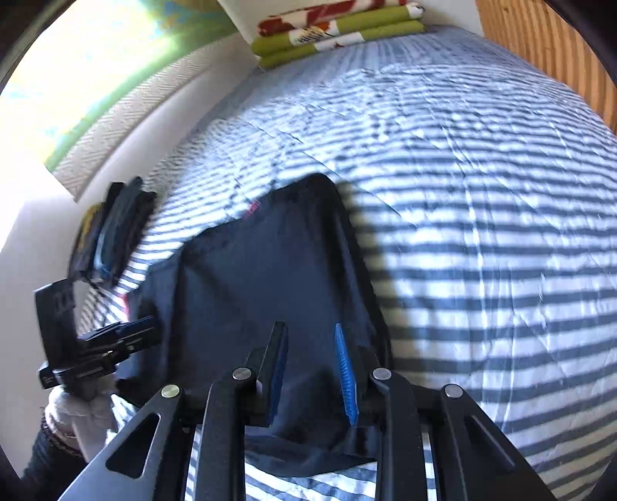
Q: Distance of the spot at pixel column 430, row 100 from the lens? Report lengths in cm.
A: It's roughly 27.4 cm from the lens.
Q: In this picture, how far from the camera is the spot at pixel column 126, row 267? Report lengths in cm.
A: 43.5 cm or so.
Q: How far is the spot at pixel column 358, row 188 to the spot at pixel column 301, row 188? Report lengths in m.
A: roughly 0.060 m
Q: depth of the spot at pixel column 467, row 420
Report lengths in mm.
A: Roughly 52 mm from the viewpoint.
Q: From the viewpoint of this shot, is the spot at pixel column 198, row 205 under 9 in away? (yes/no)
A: No.
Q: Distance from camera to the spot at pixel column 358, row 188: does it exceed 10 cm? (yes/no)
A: Yes.
